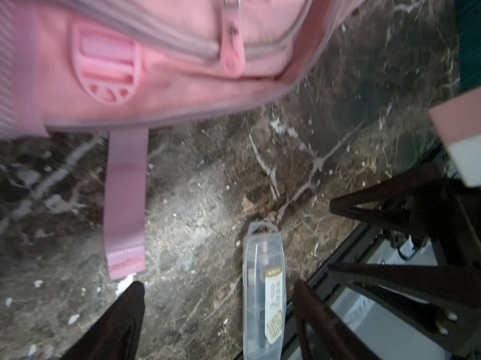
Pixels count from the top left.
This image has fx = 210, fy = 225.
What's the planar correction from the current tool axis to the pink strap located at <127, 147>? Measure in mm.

left: 61 mm; up: 38 mm

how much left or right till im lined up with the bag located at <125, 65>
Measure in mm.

left: 49 mm

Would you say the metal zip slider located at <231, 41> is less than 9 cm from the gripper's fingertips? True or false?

false

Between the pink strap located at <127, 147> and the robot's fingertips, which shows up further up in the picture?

the pink strap located at <127, 147>

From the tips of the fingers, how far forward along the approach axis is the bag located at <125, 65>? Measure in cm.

6.6 cm

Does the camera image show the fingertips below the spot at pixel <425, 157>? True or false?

true

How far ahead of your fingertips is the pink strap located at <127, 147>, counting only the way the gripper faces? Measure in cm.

7.8 cm

